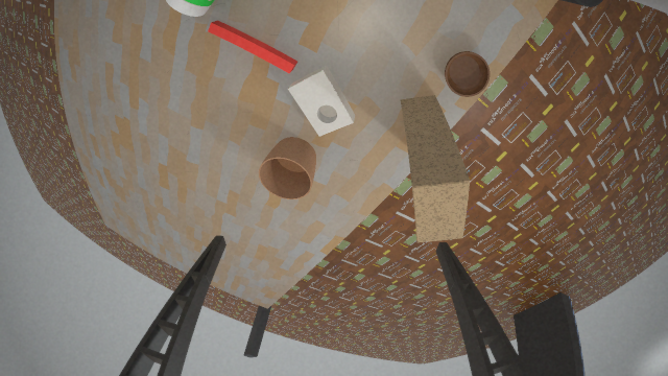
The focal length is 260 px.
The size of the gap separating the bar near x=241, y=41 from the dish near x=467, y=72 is 0.175 metres.
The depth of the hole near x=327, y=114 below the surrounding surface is 0.017 metres.
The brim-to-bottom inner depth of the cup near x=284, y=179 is 0.055 metres.
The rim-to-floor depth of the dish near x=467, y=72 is 0.014 metres.
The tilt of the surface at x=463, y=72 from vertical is 90°.
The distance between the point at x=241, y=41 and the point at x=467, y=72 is 0.272 metres.
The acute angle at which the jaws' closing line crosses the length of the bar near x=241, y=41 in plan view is 30°.
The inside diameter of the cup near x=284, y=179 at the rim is 0.073 metres.
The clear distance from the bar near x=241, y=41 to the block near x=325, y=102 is 0.014 metres.
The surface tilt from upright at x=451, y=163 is 0°.
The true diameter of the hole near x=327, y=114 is 0.026 metres.
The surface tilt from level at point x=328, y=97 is 0°.
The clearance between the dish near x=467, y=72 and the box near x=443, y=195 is 0.021 metres.
